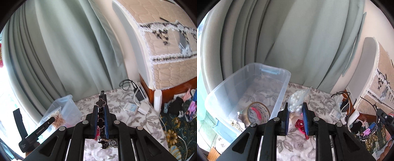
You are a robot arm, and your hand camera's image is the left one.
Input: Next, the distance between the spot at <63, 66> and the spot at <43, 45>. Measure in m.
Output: Somewhere around 0.255m.
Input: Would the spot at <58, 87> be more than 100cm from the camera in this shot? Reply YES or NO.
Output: NO.
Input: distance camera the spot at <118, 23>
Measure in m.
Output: 0.319m from the camera.
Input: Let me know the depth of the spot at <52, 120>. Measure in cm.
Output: It's roughly 14.6cm from the lens.
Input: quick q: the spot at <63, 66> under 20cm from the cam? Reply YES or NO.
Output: NO.
